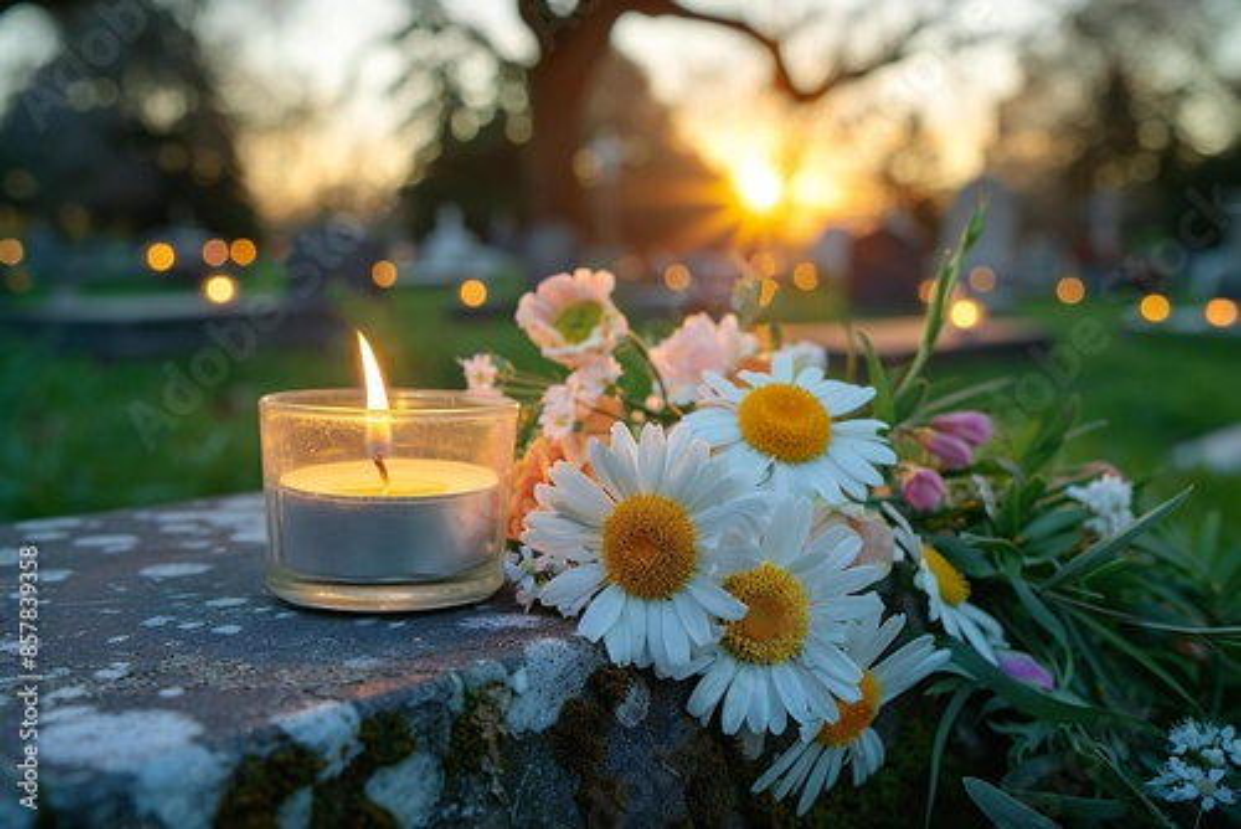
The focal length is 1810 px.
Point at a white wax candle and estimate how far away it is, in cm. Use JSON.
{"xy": [385, 522], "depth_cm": 45.5}
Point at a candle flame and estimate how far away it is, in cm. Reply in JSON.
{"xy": [376, 403], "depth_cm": 48.2}
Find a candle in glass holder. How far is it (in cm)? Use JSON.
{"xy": [385, 497], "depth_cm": 45.6}
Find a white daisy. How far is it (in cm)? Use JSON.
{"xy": [644, 544], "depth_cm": 45.1}
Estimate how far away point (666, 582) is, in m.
0.45
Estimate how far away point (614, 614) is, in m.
0.45
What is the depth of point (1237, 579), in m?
0.60
